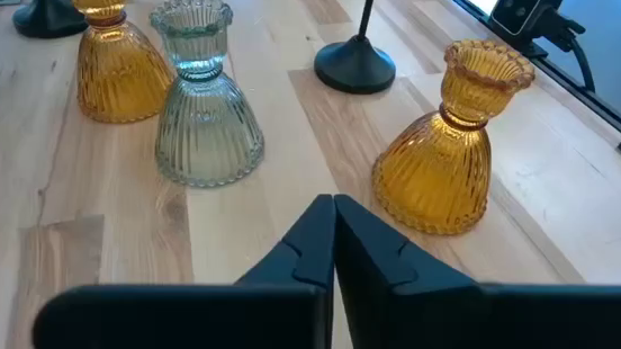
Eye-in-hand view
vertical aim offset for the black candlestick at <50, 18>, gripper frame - 5.6 centimetres up.
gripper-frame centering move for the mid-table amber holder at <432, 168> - 6.2 centimetres right; 2.3 centimetres down.
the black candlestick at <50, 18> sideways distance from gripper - 24.3 centimetres left.
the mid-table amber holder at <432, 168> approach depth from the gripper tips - 9.0 centimetres.
